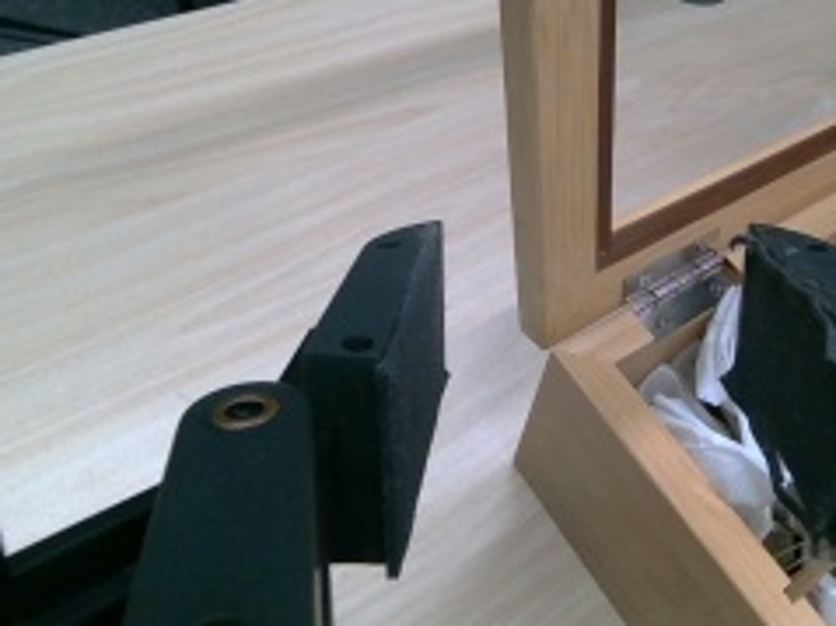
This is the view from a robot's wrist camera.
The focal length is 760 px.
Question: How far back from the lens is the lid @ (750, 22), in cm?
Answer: Looks like 20.8 centimeters.

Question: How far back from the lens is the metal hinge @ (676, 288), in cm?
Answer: Looks like 22.0 centimeters.

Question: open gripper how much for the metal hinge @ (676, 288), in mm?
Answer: My estimate is 17 millimeters.

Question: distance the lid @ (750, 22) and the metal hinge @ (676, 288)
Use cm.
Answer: Roughly 7.7 centimeters.

